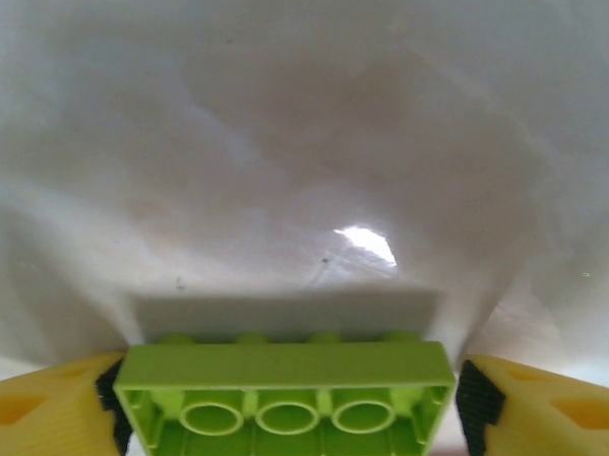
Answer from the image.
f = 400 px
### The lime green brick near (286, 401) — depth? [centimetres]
8.1

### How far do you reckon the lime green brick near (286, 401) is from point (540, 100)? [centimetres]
7.0

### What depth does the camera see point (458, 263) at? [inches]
3.0

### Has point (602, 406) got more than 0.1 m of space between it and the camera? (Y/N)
N

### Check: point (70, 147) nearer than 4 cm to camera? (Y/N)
N

